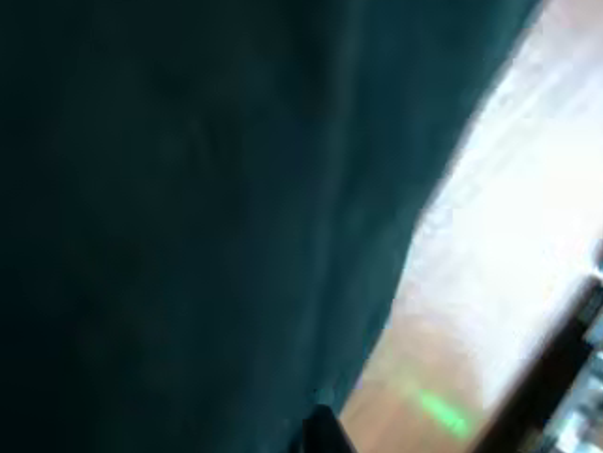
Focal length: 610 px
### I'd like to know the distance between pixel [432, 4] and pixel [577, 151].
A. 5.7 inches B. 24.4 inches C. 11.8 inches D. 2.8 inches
A.

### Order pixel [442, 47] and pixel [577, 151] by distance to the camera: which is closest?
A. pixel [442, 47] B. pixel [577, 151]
A.

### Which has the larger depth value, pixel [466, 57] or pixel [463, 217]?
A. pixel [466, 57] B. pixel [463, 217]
B.

